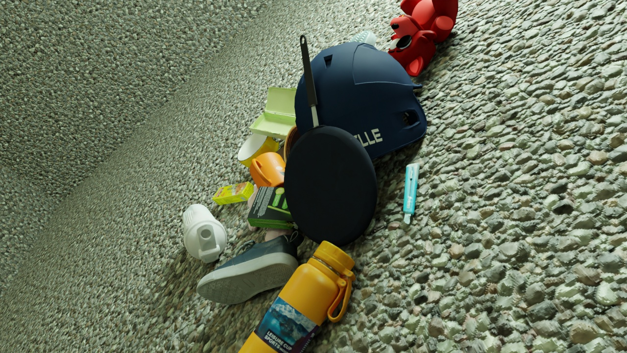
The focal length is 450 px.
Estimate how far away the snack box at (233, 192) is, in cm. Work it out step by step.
Edge pixels: (212, 198), (253, 189)
Physical size across the view ≈ 10.9 cm
Size in pixels = √((253 - 212)² + (198 - 189)²) = 42 px
Depth = focal length · physical size / size in pixels = 450 · 10.9 / 42 = 116.8 cm
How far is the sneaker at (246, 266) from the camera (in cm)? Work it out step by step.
Edge pixels: (197, 285), (301, 242)
Physical size across the view ≈ 20.8 cm
Size in pixels = √((301 - 197)² + (285 - 242)²) = 113 px
Depth = focal length · physical size / size in pixels = 450 · 20.8 / 113 = 82.8 cm
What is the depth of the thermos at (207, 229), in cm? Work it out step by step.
Edge pixels: (204, 205), (204, 262)
Physical size across the view ≈ 13.7 cm
Size in pixels = 262 - 205 = 57 px
Depth = focal length · physical size / size in pixels = 450 · 13.7 / 57 = 108.2 cm
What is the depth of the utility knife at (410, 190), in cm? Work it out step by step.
Edge pixels: (413, 163), (406, 224)
Physical size across the view ≈ 9.6 cm
Size in pixels = √((413 - 406)² + (224 - 163)²) = 61 px
Depth = focal length · physical size / size in pixels = 450 · 9.6 / 61 = 70.8 cm
